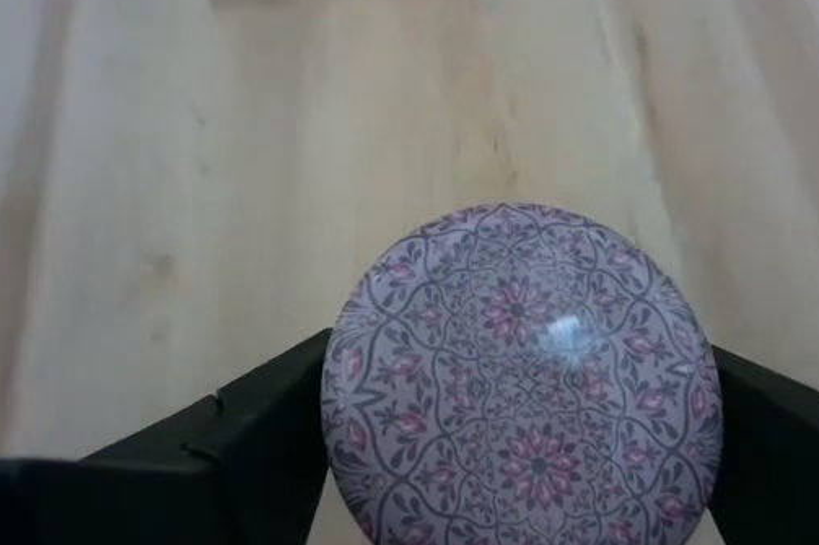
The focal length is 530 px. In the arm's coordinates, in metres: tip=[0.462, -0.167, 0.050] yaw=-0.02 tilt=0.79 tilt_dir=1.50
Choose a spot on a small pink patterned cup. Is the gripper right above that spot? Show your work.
Small pink patterned cup: pixel (521, 376)
Where the gripper would land: (506, 352)
Offset right in the picture: about -0.003 m
Offset up in the picture: about -0.013 m
Picture right, in the arm's axes = (cos(yaw), sin(yaw)) = (cos(-0.02), sin(-0.02)) = (1.000, -0.020)
Picture up, in the arm's axes = (-sin(yaw), cos(yaw)) = (0.020, 1.000)
Move = offset right * picture right + offset up * picture up = -0.003 * (1.000, -0.020) + (-0.013) * (0.020, 1.000) = (-0.003, -0.013) m
New position = tip + move = (0.462, -0.167) + (-0.003, -0.013) = (0.459, -0.180) m
Length of the move = sqrt((-0.003)^2 + (-0.013)^2) = 0.013 m
Lined up (within 0.02 m)? 0.013 < 0.02, so yes
